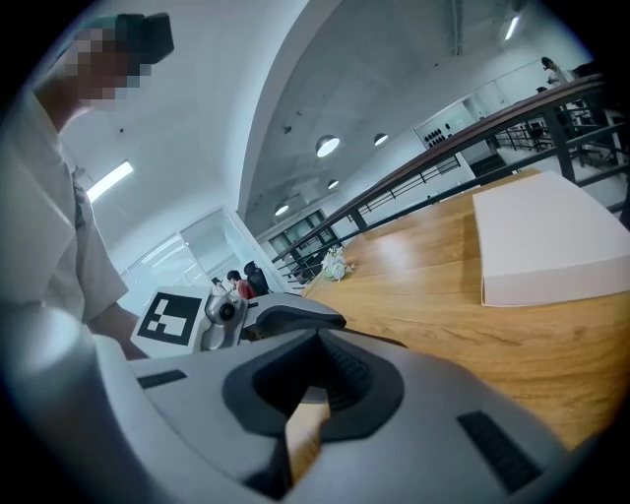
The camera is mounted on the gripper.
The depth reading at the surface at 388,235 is 61.9 cm.
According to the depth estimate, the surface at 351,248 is 78.6 cm from the camera.
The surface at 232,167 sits 174.7 cm from the camera.
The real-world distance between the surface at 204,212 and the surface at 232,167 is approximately 104.6 cm.
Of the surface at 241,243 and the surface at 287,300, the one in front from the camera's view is the surface at 287,300.
